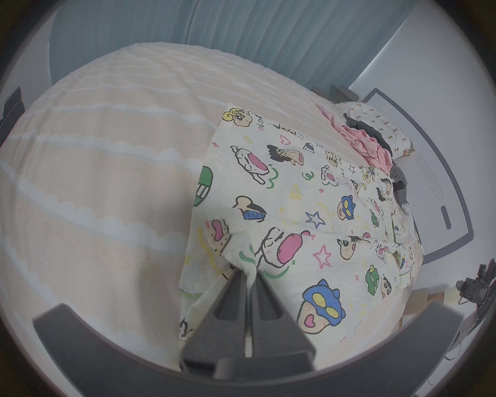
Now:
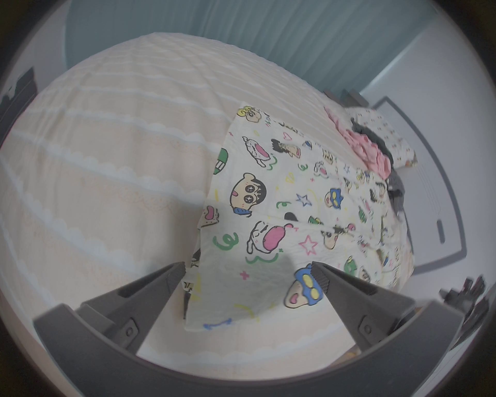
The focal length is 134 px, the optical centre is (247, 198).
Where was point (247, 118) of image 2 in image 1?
[235, 122]
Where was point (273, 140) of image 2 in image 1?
[269, 147]
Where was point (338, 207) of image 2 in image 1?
[351, 217]
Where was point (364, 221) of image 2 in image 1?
[377, 225]
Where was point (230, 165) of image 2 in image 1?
[217, 188]
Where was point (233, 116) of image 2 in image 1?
[218, 122]
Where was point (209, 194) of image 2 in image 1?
[190, 236]
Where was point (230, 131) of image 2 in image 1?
[214, 141]
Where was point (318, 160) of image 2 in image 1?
[323, 165]
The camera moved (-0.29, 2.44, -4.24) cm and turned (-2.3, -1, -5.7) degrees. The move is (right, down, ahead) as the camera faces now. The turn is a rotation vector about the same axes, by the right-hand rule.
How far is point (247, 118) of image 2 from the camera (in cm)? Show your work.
In image 1: (235, 122)
Lens distortion: too large to triangulate
Estimated depth ≈ 20.9 cm
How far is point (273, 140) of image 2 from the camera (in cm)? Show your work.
In image 1: (269, 147)
Lens distortion: small
Corrected for the turn = (269, 147) rotated by (2.3, 1, 5.7) degrees = (277, 143)
Parallax in x = 277 − 273 = 4 px, too small to triangulate
Estimated depth ≈ 21.5 cm
